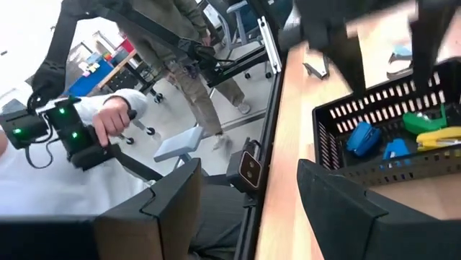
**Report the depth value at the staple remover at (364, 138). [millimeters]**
277

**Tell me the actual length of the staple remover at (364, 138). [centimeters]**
3.8

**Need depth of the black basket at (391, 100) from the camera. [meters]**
0.274

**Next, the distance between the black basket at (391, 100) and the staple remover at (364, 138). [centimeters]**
5.5

